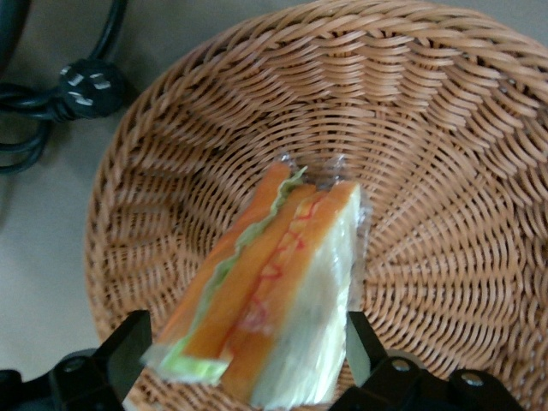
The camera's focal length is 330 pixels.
I need to move sideways to line up with the basket weave seen at <171, 128>, and the move is 5 centimeters left.
The three-part move needed to put the fingertips on the sandwich seen at <282, 282> is 1 centimeter right, 3 centimeters up and 4 centimeters back.
The up/down move of the end effector in its own frame that lines it up with the basket weave seen at <171, 128> is 9 centimeters up.
The basket weave seen at <171, 128> lies at roughly 18 centimeters from the camera.
